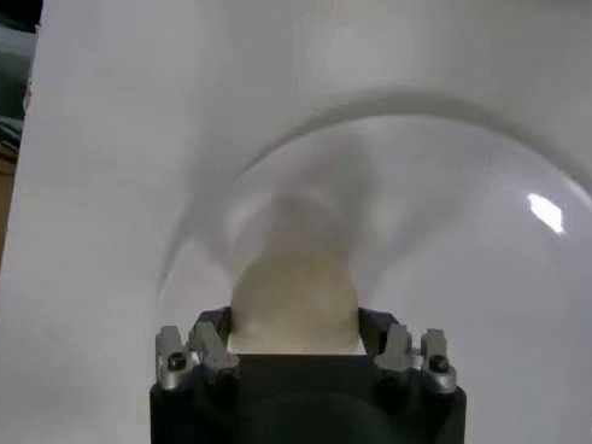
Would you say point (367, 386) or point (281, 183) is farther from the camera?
point (281, 183)
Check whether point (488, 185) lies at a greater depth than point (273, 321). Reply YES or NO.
YES.
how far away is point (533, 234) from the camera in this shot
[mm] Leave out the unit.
264
